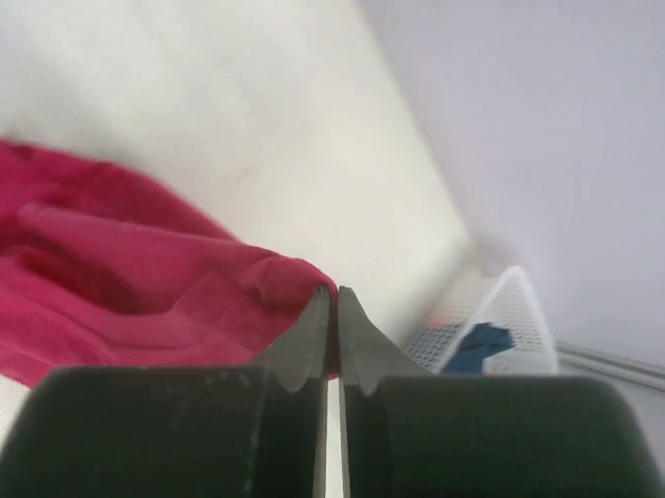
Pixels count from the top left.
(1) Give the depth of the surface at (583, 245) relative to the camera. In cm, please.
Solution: roughly 55.3 centimeters
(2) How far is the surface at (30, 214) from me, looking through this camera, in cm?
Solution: roughly 29.9 centimeters
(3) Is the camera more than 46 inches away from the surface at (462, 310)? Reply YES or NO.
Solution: NO
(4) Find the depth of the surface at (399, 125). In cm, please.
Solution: roughly 58.1 centimeters
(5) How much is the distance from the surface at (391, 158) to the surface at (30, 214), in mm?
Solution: roughly 428 millimeters
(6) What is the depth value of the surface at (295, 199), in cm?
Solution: roughly 49.5 centimeters
